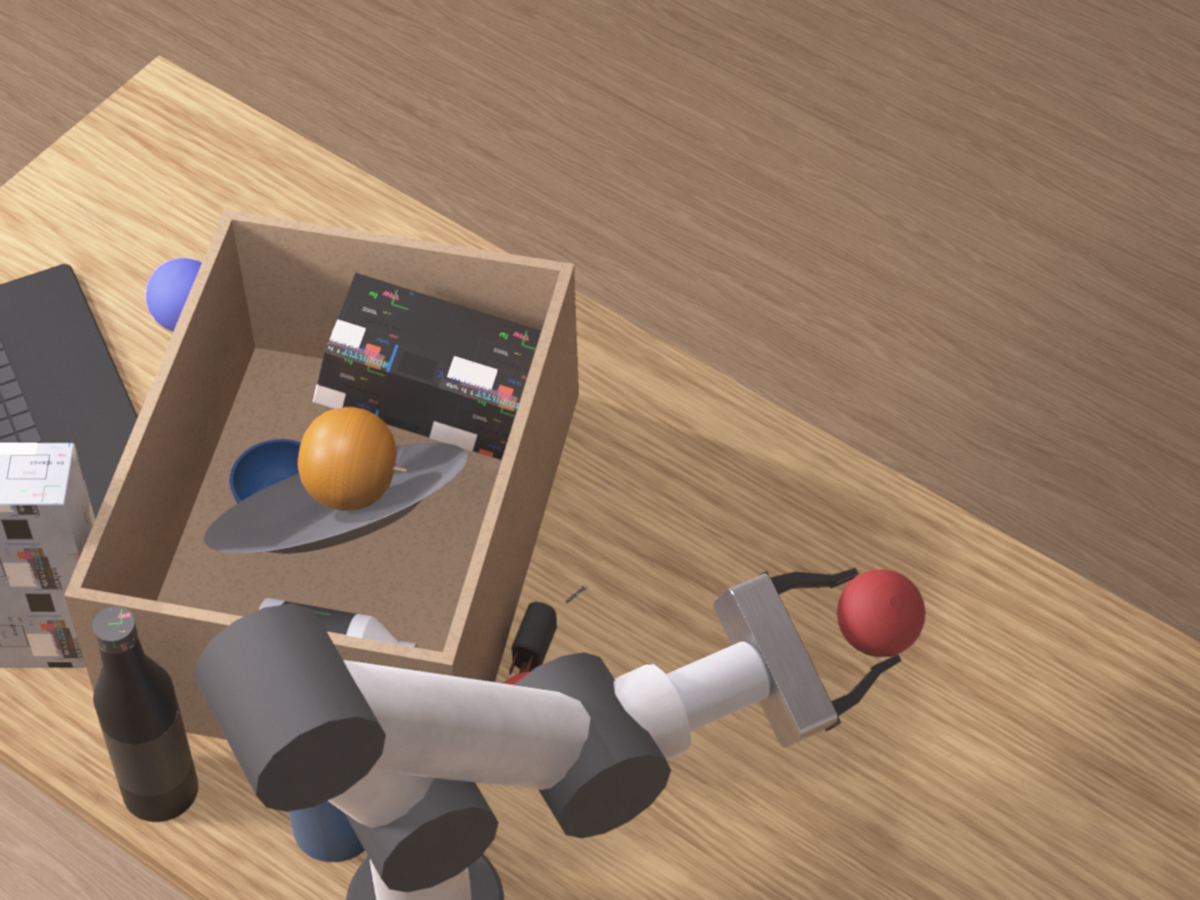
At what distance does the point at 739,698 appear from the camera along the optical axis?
199.5 centimetres

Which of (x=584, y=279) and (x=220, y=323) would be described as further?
(x=584, y=279)

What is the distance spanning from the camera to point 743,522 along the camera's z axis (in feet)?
7.497

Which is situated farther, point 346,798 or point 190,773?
point 190,773

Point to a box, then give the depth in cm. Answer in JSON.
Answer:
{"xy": [427, 365], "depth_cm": 220.4}

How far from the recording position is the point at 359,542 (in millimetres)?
2276

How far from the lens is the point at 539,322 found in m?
2.292

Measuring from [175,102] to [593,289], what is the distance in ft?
3.716

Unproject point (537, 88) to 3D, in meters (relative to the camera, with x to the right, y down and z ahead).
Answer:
(-0.089, -0.515, 3.888)

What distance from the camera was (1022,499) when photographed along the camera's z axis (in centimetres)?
342.8

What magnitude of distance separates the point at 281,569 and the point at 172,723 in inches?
9.94

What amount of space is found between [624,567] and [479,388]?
19.7 cm

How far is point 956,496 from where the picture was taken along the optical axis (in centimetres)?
343.3

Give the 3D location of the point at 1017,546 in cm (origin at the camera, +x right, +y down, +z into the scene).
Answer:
(34.6, 8.0, 226.5)

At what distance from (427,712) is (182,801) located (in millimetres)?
384

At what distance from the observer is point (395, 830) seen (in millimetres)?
1856

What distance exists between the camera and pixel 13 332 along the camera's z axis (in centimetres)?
241.2

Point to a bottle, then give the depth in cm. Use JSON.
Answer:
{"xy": [141, 723], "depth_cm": 201.0}
